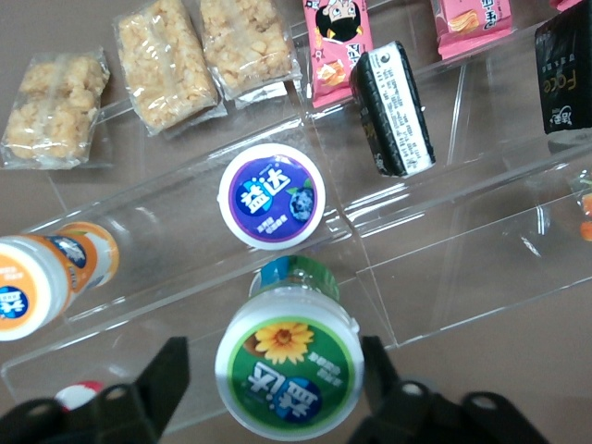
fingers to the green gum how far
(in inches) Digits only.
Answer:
1.1
